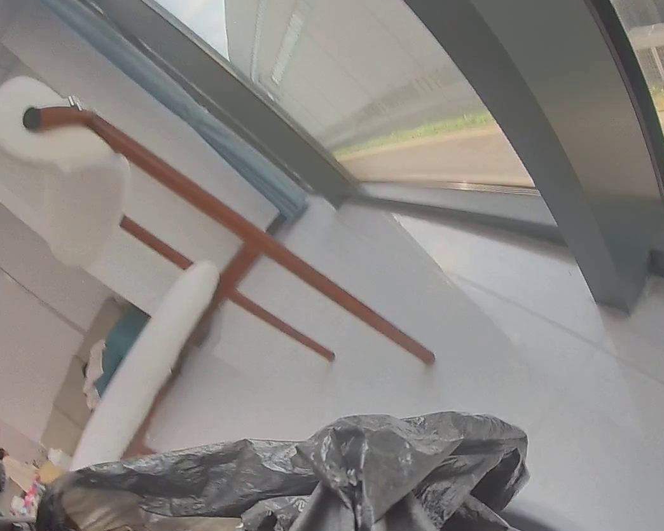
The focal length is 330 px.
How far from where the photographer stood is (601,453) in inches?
10.67

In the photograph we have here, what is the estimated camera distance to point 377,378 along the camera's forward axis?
26.81 inches

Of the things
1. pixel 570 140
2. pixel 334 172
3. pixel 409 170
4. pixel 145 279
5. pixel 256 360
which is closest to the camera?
pixel 570 140

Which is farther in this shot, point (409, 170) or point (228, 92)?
point (228, 92)

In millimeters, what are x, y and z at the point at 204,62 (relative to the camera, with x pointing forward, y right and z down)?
(1411, -617, -967)

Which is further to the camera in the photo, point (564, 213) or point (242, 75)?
point (242, 75)

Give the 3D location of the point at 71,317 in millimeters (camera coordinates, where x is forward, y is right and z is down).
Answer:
(2558, -2375, 412)

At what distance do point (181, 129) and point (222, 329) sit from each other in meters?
1.44

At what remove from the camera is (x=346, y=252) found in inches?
50.07

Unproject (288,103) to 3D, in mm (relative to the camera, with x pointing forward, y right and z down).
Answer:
(1362, -196, -699)

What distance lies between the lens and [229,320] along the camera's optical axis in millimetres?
2078

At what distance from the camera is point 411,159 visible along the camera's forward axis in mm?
958

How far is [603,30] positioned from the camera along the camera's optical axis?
0.22m

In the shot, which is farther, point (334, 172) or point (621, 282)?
point (334, 172)

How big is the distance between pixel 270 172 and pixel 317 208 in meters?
0.47

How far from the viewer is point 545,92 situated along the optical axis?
225 mm

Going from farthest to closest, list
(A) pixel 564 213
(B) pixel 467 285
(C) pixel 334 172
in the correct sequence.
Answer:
1. (C) pixel 334 172
2. (B) pixel 467 285
3. (A) pixel 564 213

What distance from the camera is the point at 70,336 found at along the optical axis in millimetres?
2573

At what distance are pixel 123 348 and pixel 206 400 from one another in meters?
1.24

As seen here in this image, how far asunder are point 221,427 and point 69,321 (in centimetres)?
240.4

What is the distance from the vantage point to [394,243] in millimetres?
1014

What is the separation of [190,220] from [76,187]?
223.4 cm

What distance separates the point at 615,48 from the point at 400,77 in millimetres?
482
